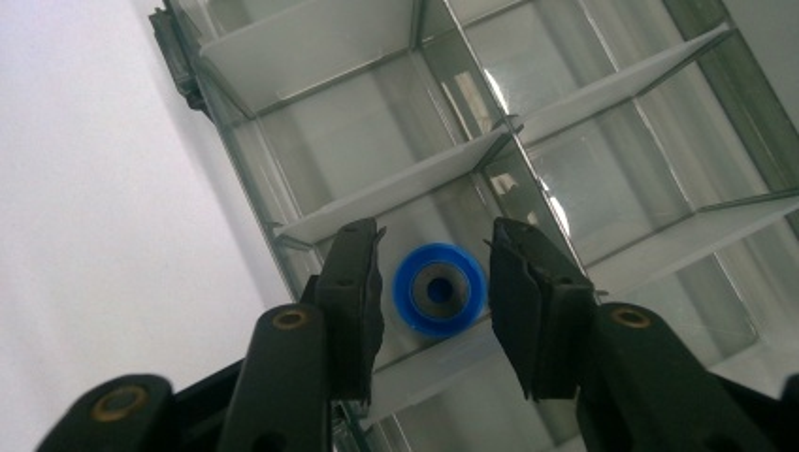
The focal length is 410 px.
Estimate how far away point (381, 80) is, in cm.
14.2
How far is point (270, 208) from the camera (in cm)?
13.6
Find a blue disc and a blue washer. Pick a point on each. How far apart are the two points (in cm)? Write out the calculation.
Blue disc: at (440, 279), depth ≈ 11.9 cm
Blue washer: at (436, 253), depth ≈ 11.7 cm
Difference across the image ≈ 0.8 cm
Depth difference = 11.9 - 11.7 = 0.2 cm
Distance = √(difference across the image² + depth difference²) = √(0.8² + 0.2²) = 0.8 cm
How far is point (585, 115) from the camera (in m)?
0.14
